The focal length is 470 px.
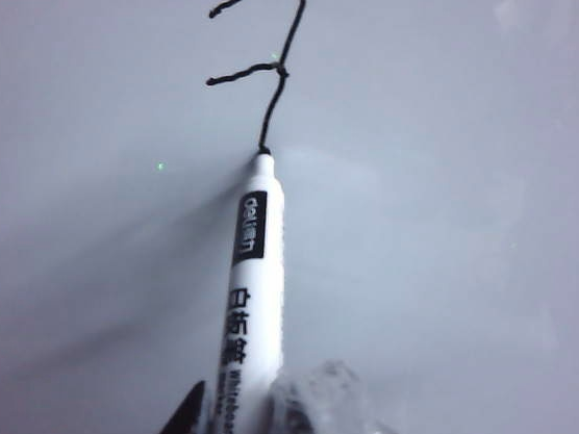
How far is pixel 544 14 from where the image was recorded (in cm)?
13.1

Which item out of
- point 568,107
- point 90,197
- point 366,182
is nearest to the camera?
point 568,107

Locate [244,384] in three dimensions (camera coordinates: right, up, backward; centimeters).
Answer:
(-0.9, -3.5, -9.9)

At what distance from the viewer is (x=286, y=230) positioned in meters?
0.179

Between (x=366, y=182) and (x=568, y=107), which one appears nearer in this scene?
(x=568, y=107)

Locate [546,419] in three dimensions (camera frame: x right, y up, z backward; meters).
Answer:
(0.095, -0.075, -0.177)

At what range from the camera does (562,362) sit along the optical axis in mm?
167

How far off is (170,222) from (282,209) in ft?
0.205

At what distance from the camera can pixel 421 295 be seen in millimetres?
173

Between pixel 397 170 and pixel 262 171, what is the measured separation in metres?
0.045

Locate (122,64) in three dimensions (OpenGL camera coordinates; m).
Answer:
(-0.062, 0.056, -0.174)

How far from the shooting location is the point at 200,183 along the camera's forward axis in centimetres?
18.1

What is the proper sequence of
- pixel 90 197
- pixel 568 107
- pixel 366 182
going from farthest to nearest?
pixel 90 197 → pixel 366 182 → pixel 568 107

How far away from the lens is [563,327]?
162 millimetres

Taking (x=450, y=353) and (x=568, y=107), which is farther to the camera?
(x=450, y=353)

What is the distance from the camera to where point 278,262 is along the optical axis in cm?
12.9

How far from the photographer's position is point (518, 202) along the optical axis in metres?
0.151

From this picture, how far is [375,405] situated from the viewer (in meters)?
0.197

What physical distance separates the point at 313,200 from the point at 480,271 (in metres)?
0.062

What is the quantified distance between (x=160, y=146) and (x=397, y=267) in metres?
0.100

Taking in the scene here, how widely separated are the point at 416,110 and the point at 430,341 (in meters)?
0.086
